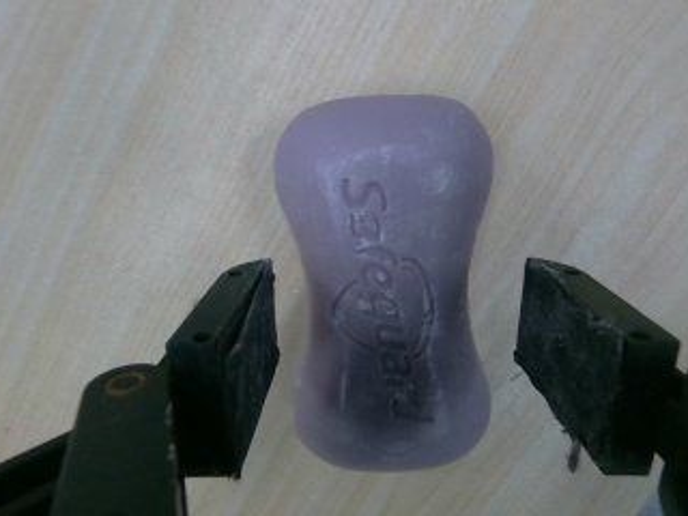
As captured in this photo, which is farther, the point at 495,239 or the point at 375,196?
the point at 495,239

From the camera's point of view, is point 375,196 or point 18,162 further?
point 18,162

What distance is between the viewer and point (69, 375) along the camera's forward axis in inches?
5.74

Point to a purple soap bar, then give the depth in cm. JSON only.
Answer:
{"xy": [388, 276], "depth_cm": 10.1}

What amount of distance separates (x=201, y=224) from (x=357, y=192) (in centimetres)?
5.8

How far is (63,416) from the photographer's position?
149mm

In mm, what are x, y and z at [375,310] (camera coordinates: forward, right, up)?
(102, 7, -12)

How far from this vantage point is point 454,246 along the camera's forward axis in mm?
102

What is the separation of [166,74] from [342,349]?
0.290ft

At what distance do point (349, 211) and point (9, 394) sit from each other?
128 millimetres

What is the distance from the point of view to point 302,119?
106 mm

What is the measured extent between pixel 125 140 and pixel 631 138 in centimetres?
14.0

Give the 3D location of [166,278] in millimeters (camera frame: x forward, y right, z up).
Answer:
(139, -52, -6)

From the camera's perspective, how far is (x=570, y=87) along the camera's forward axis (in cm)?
12.3

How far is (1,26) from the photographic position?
0.128 m

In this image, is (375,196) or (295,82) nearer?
(375,196)

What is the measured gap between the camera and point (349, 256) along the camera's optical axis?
0.101m

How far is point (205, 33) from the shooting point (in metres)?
0.126
